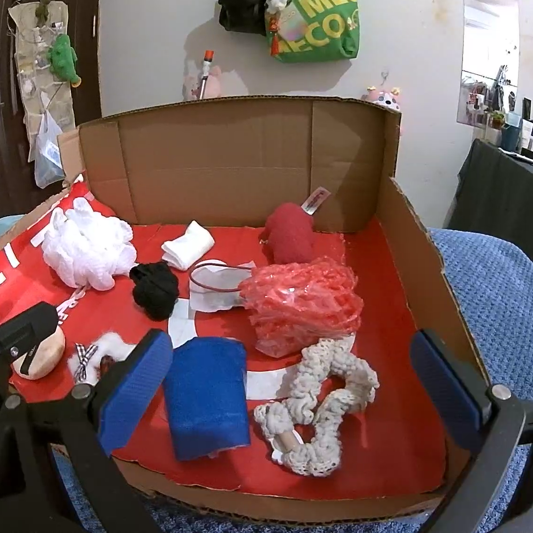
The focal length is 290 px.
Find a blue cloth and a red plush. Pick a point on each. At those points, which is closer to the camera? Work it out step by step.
Blue cloth: pixel (517, 343), depth: about 16.7 cm
Red plush: pixel (287, 232), depth: about 25.2 cm
Comparison: 16.7 < 25.2
Closer: blue cloth
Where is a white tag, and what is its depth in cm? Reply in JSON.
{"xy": [318, 196], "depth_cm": 27.8}
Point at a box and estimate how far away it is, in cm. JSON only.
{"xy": [219, 160], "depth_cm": 27.2}
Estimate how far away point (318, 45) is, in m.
0.81
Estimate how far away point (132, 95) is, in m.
1.12
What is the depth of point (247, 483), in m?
0.10
